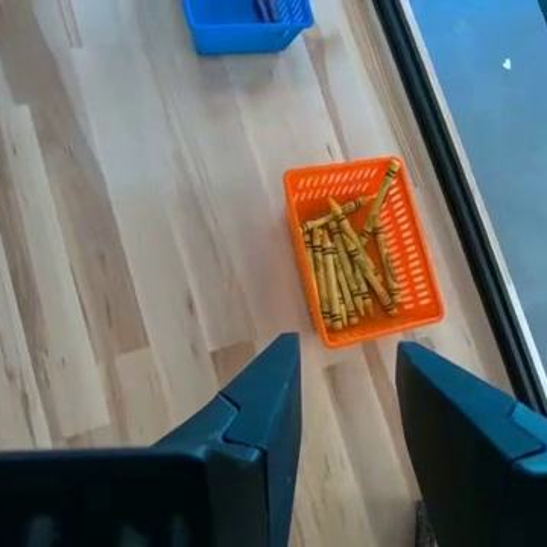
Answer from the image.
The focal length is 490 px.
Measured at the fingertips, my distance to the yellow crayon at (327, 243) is 13.7 inches.
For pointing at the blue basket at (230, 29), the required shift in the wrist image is up.
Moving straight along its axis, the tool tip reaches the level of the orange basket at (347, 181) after 13.9 inches.
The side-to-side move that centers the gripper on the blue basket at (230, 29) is 3.3 inches left.
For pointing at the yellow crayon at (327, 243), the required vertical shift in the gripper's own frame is down.
